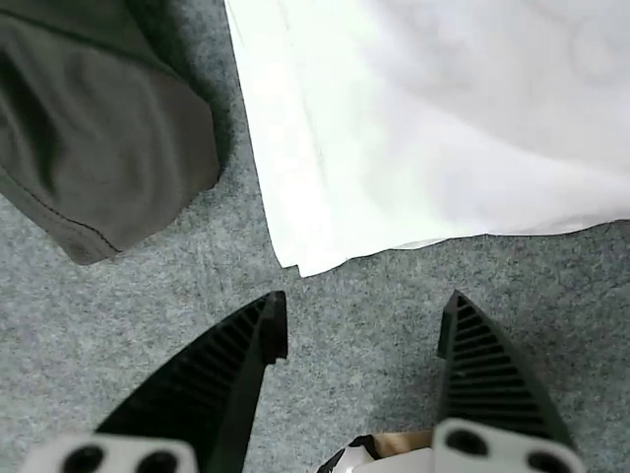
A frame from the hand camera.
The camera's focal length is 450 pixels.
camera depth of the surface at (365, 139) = 7.1 inches
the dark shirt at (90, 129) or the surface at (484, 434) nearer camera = The surface at (484, 434)
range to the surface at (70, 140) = 6.2 inches
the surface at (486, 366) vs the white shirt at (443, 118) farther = The white shirt at (443, 118)
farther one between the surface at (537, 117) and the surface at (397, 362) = The surface at (397, 362)
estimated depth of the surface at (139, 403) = 3.4 inches
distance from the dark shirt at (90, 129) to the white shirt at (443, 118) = 5.1 inches
